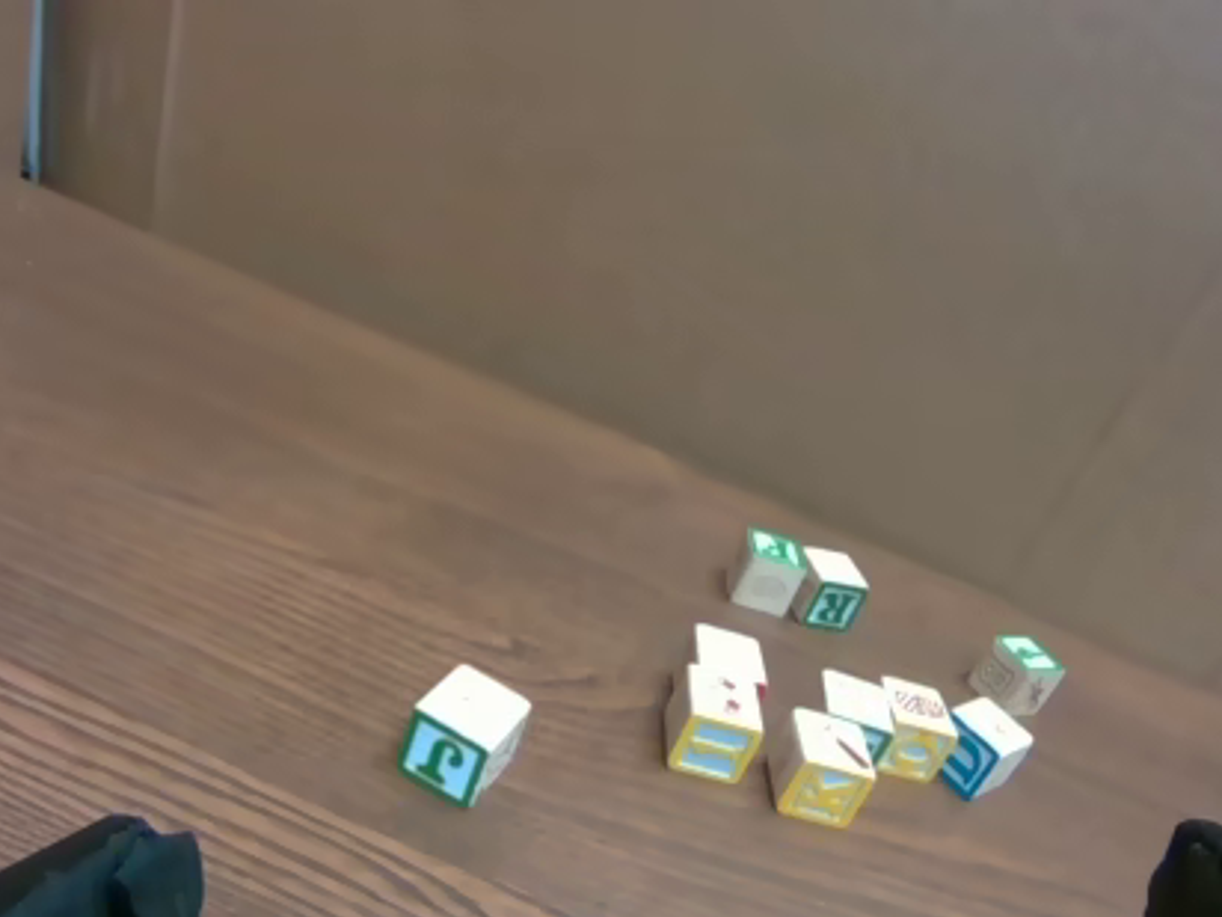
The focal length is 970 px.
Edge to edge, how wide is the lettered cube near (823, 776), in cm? 4.1 cm
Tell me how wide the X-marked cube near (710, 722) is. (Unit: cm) 3.8 cm
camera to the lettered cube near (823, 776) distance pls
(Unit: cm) 36.5 cm
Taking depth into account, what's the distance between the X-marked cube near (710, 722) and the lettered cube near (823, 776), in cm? 4.8 cm
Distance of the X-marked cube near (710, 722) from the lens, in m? 0.361 m
